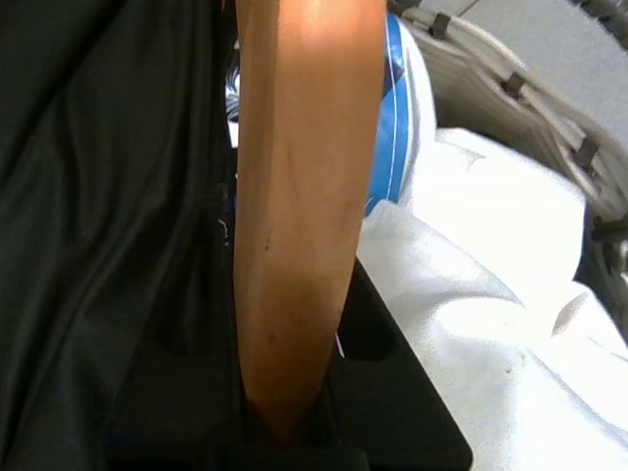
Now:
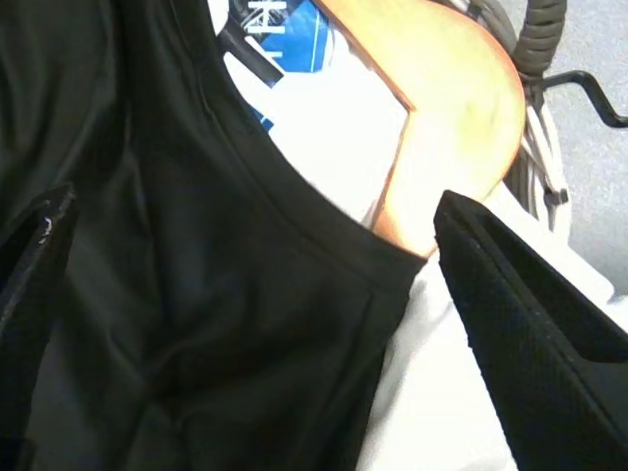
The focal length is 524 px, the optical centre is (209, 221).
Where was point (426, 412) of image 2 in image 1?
out of view
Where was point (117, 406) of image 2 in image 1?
out of view
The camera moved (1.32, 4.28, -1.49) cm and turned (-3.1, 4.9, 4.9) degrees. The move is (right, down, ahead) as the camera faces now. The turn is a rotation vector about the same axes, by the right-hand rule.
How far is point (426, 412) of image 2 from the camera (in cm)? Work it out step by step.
In image 1: out of view, so can't triangulate
Depth ≈ 21.1 cm
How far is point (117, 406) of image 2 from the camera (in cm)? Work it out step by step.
In image 1: out of view, so can't triangulate
Depth ≈ 25.9 cm
